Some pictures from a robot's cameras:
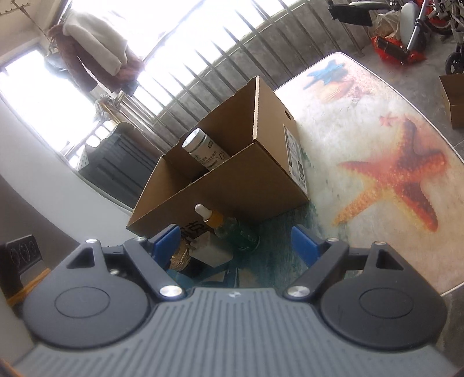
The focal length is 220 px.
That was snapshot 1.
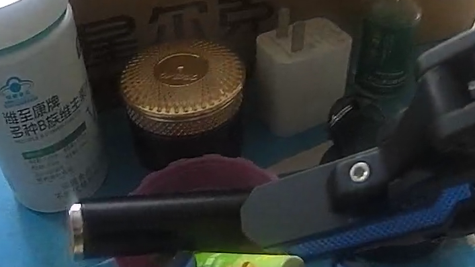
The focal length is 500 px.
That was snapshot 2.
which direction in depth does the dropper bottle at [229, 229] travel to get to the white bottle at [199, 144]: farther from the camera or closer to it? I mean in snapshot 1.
farther
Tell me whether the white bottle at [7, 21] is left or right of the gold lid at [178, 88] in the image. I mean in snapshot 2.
left
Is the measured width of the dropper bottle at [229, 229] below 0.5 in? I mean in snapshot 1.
no
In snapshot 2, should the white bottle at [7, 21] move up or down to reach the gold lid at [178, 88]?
down
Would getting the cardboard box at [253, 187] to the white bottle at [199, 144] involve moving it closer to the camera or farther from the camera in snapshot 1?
farther
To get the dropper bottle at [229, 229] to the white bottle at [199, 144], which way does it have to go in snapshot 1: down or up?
up
